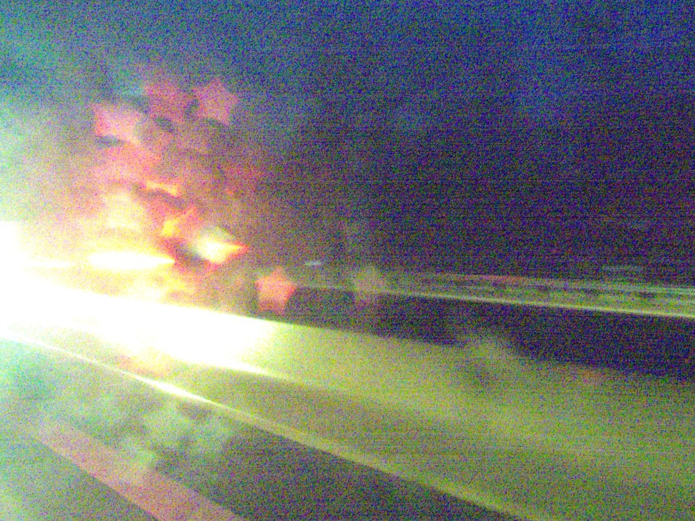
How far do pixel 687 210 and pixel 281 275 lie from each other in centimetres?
2554

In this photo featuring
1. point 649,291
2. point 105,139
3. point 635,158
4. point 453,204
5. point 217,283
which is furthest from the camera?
point 635,158

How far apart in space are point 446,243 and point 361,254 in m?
22.9

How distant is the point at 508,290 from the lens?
16.8 ft

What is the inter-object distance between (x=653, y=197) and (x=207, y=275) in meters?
37.9

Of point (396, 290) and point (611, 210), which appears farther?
point (611, 210)

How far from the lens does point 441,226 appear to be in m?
35.4

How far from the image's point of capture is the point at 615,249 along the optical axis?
38739 mm

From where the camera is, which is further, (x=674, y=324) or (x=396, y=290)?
(x=396, y=290)

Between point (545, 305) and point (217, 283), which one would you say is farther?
point (217, 283)

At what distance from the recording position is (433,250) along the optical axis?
36.3 metres

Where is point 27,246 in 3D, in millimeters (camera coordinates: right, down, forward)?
(-30067, -1325, 56323)

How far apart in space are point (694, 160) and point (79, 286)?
1009 inches

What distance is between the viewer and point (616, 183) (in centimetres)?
3945

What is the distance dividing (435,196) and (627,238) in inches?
552

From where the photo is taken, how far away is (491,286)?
5.22 metres

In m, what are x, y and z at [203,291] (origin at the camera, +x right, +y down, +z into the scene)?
(-2.00, 0.41, 8.24)

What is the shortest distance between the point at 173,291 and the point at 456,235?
29.0 meters

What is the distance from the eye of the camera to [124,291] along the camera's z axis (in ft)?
27.8

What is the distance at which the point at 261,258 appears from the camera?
5162cm

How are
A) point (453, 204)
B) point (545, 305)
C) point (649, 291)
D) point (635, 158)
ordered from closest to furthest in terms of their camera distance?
point (545, 305) < point (649, 291) < point (453, 204) < point (635, 158)

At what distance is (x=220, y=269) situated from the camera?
856cm

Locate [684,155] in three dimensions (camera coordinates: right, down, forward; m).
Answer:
(15.40, -4.64, 24.75)
